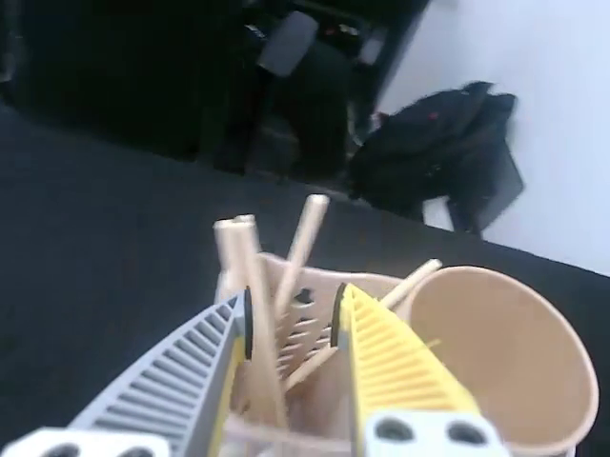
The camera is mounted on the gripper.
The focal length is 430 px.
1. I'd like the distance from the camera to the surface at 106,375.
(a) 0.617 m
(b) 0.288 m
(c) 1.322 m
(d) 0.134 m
b
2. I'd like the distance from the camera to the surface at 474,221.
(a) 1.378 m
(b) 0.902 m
b
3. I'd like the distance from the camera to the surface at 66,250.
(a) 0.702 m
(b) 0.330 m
b
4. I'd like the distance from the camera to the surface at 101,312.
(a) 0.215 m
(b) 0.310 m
b
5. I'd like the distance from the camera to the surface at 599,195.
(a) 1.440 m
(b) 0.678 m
b
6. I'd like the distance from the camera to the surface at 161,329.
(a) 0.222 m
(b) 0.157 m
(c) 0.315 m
c
